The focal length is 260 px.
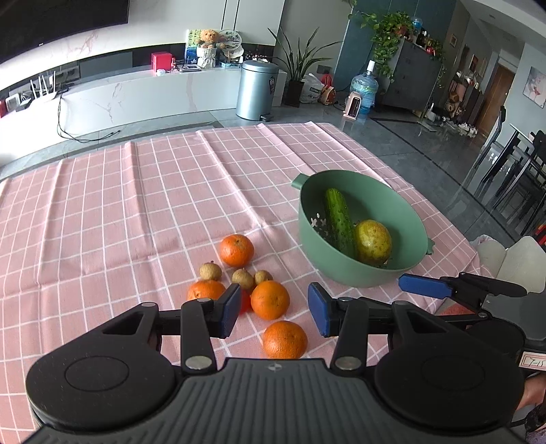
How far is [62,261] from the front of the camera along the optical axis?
10.59 inches

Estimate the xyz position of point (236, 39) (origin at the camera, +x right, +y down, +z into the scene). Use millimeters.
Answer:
(-278, -1421, 1515)

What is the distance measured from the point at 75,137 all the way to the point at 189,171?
4.746 feet

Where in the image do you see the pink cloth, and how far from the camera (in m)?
(137, 205), 0.368 m

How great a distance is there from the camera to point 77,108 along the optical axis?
3.597 feet

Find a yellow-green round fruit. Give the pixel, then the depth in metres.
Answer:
(373, 241), 0.333 metres

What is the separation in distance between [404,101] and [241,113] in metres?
2.273

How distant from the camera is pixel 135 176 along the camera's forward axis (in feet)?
1.360

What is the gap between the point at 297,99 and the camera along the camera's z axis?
2005 mm

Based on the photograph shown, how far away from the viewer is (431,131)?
9.030 ft

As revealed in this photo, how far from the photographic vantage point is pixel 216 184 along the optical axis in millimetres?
444

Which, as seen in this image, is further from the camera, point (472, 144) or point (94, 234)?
point (472, 144)

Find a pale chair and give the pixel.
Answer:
(512, 263)

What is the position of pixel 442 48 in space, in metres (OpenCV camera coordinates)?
(2.386, -2.547, 2.311)

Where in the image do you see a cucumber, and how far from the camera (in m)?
[338, 220], 0.346 m

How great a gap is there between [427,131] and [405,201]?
307.9 cm

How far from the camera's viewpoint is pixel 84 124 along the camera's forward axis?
3.921 ft

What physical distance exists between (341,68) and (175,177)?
8.404 ft

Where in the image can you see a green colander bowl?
(309, 218)

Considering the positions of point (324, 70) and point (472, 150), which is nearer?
point (324, 70)

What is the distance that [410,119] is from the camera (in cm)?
283.6

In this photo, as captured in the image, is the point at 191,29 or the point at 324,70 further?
the point at 324,70
